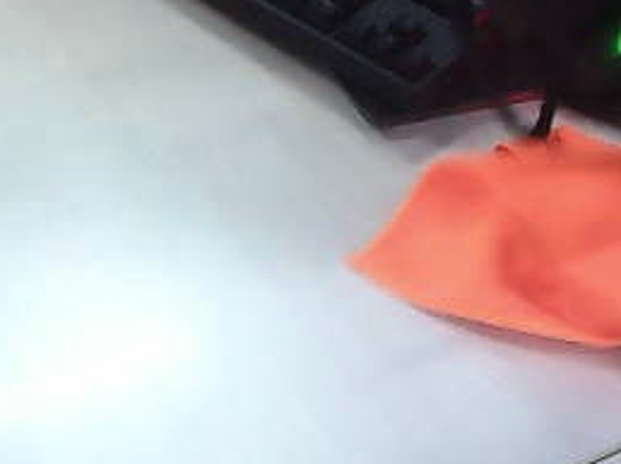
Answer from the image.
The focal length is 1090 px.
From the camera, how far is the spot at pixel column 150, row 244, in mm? 564 mm
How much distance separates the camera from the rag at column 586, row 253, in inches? 22.2 in
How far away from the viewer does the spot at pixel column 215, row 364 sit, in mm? 516 mm
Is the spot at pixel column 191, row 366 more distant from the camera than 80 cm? Nope
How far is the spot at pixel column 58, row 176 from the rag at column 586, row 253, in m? 0.277 m
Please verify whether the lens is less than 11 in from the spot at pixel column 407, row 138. Nope
